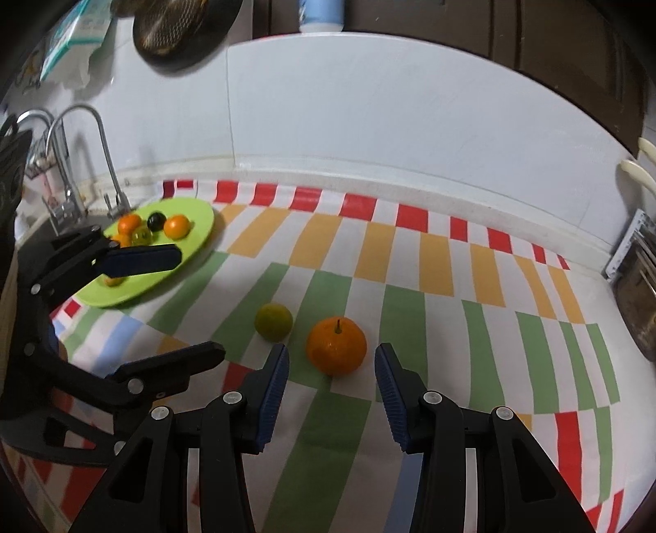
From the viewpoint of this photo, the spot at pixel (222, 381) is 16.2 cm away.
Between the spot at pixel (257, 169) and the spot at pixel (339, 76), the one that lies farther from the camera is the spot at pixel (257, 169).
Comparing how far the spot at pixel (355, 408) and the spot at pixel (301, 197) are from the camera, the farther is the spot at pixel (301, 197).
In camera coordinates, the spot at pixel (155, 158) has a depth of 36.5 cm.
